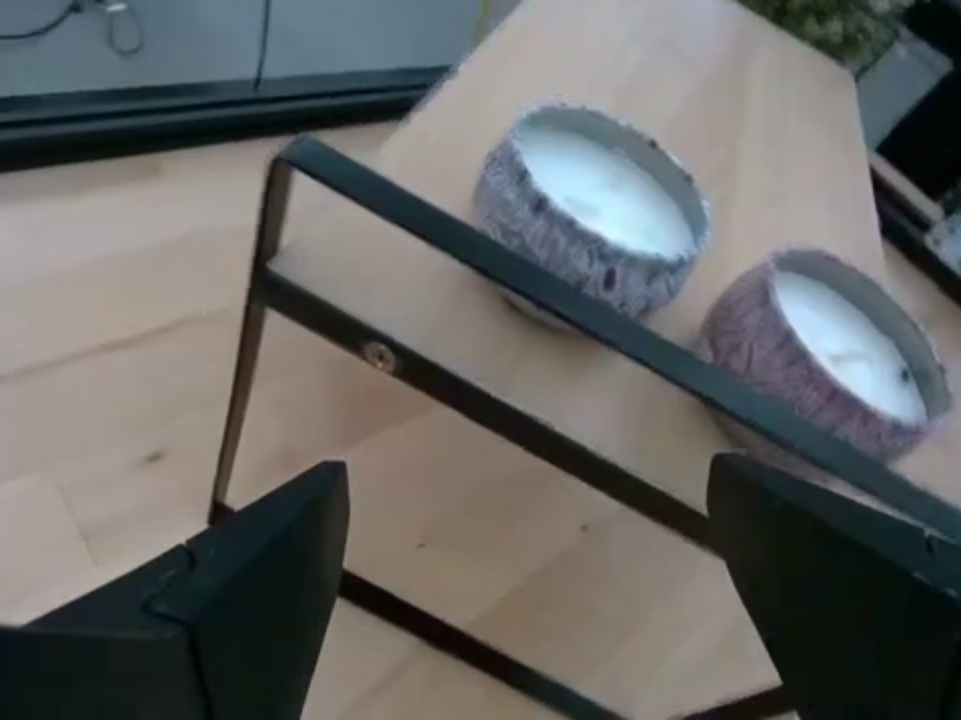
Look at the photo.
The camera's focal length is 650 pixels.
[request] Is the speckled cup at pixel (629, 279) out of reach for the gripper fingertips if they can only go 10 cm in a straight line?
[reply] no
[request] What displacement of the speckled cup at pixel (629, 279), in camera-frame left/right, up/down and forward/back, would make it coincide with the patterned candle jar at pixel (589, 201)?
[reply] left 0.7 cm; up 2.1 cm; forward 1.2 cm
